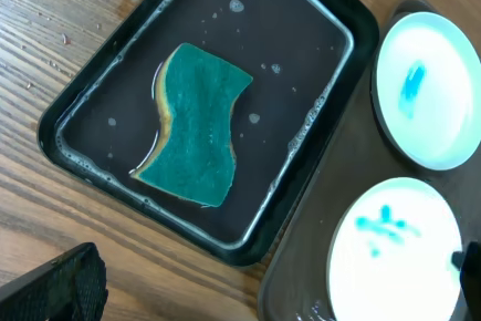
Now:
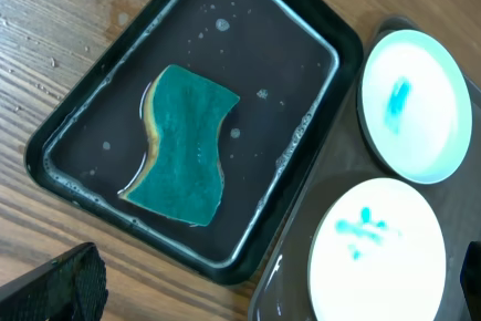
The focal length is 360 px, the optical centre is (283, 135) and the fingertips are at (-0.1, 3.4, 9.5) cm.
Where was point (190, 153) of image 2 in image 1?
[202, 133]
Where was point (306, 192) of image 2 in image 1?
[319, 176]
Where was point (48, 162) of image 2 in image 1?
[60, 139]
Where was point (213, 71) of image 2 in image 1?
[227, 51]
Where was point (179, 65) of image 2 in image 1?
[192, 44]
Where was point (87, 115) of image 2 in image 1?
[99, 93]
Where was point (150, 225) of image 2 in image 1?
[162, 205]
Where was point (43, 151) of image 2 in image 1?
[55, 128]
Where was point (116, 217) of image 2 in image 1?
[128, 196]
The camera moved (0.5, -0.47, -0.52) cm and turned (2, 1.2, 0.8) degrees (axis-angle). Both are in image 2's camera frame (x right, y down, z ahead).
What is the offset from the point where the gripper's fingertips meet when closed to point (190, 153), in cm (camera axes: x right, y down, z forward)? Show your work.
Same point in image 1: (202, 133)
Lens distortion: small
With the camera's turn undone = (202, 133) rotated by (-2, -1.2, -0.8) degrees = (194, 147)
Shift in y = 147 - 153 = -6 px, too small to triangulate
Estimated depth ≈ 27.9 cm
Right of the camera = (x - centre x) × depth / focal length = (190 - 283) × 27.9 / 360 = -7.2 cm
Down from the camera = (y - centre y) × depth / focal length = (153 - 135) × 27.9 / 360 = 1.4 cm
From the fingertips = (right, down, depth) - fingertips = (-7.2, 1.4, 27.9) - (-0.1, 3.4, 9.5) = (-7.1, -2.0, 18.4) cm
Between the fingers? no
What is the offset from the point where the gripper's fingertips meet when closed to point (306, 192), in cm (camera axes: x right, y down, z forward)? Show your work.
Same point in image 1: (319, 176)
Lens distortion: small
With the camera's turn undone = (319, 176) rotated by (-2, -1.2, -0.8) degrees = (312, 188)
Shift in x = 312 - 306 = 6 px, too small to triangulate
Estimated depth ≈ 35.9 cm
Right of the camera = (x - centre x) × depth / focal length = (306 - 283) × 35.9 / 360 = 2.3 cm
Down from the camera = (y - centre y) × depth / focal length = (192 - 135) × 35.9 / 360 = 5.7 cm
From the fingertips = (right, down, depth) - fingertips = (2.3, 5.7, 35.9) - (-0.1, 3.4, 9.5) = (2.4, 2.3, 26.4) cm
Between the fingers? no
